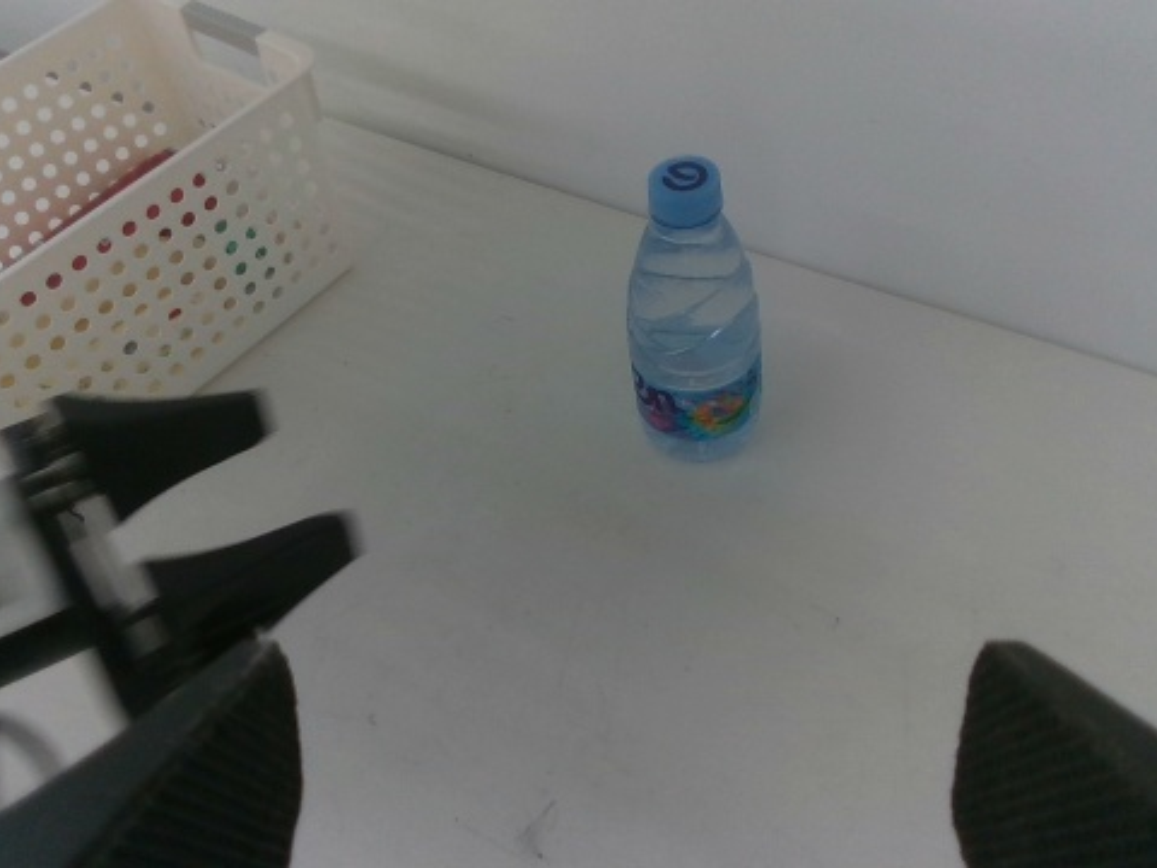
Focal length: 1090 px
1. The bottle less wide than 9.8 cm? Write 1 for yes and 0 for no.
1
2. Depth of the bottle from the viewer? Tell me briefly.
About 49.0 cm from the camera.
